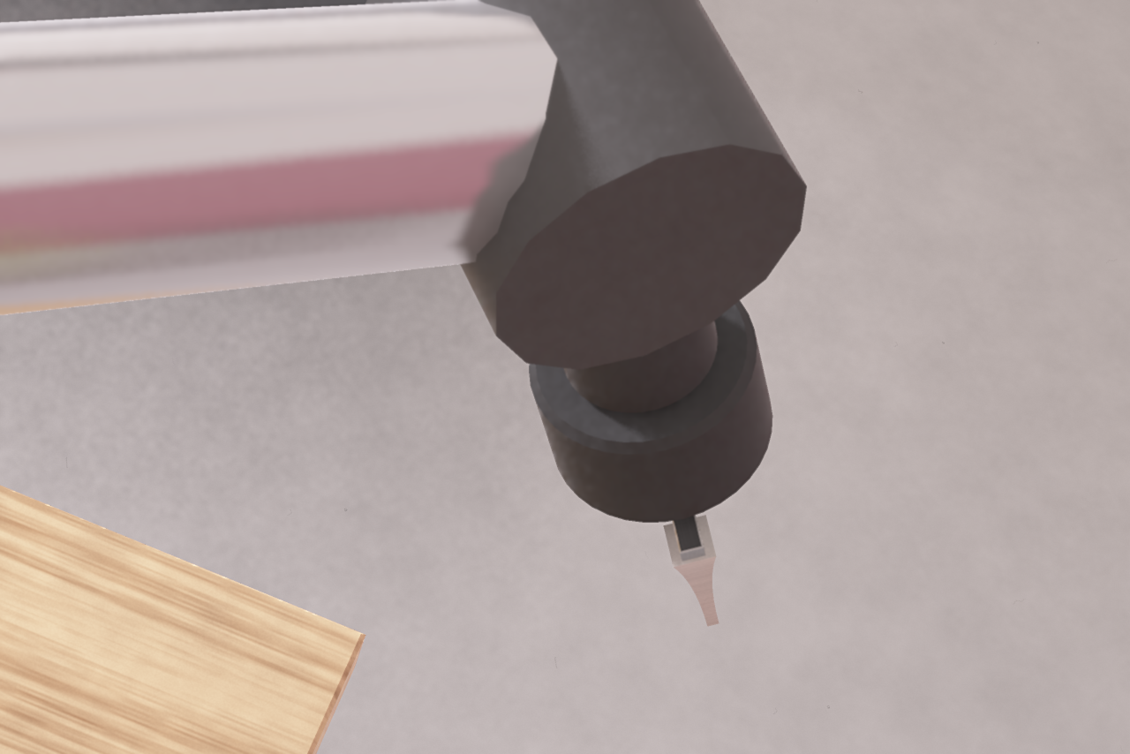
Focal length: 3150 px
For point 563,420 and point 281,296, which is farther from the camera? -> As for point 563,420 and point 281,296, the farther away is point 281,296.
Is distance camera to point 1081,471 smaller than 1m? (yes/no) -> no
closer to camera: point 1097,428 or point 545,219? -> Depth-wise, of point 1097,428 and point 545,219, the nearer is point 545,219.
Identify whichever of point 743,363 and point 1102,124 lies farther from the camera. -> Looking at point 743,363 and point 1102,124, the one further back is point 1102,124.
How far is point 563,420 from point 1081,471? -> The vector from point 563,420 to point 1081,471 has a length of 1.51m.
